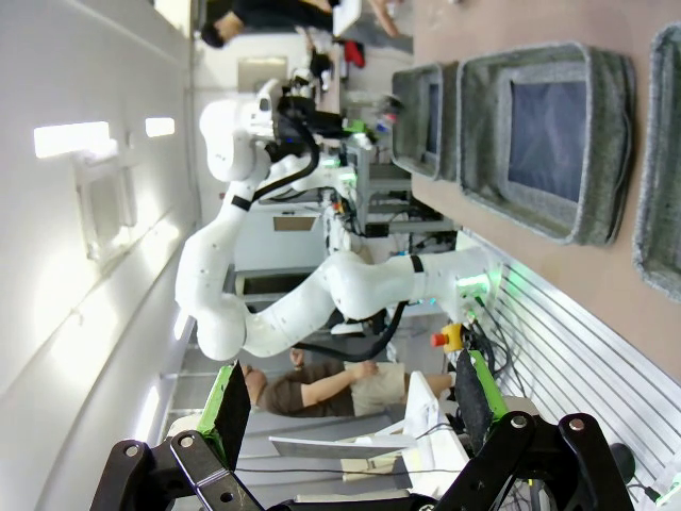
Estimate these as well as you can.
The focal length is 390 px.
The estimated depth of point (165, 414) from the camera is 10 feet.
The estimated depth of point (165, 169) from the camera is 14 feet.
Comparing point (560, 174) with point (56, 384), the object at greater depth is point (56, 384).
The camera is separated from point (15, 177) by 5 feet.
